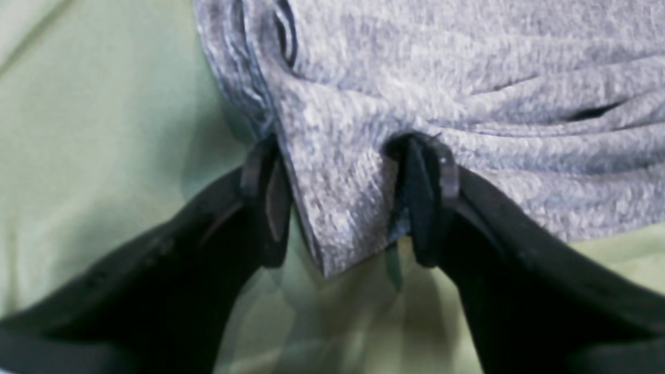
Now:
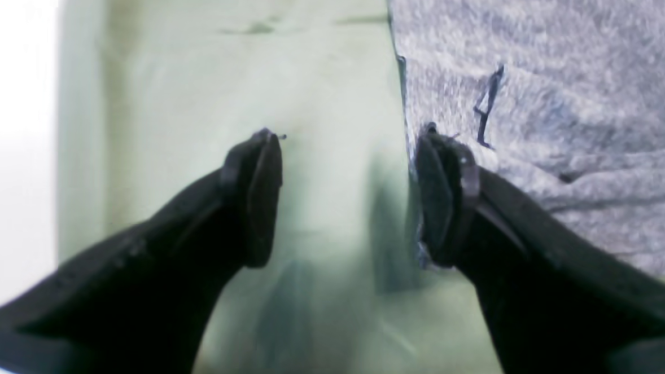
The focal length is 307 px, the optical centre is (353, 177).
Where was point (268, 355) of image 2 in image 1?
out of view
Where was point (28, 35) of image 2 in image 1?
out of view
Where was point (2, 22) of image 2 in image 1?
out of view
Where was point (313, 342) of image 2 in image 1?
out of view
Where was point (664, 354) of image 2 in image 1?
on the gripper
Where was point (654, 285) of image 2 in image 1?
on the gripper
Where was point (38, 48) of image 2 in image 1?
out of view
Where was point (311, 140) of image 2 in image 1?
out of view
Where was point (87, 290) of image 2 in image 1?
on the gripper
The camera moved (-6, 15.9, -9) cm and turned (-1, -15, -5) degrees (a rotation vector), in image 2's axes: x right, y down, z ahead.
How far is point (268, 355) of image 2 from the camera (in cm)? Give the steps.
Same point in image 1: out of view, so can't triangulate
Estimated depth ≈ 18.4 cm
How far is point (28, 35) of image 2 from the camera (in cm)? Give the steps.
Same point in image 1: out of view, so can't triangulate
Estimated depth ≈ 20.5 cm
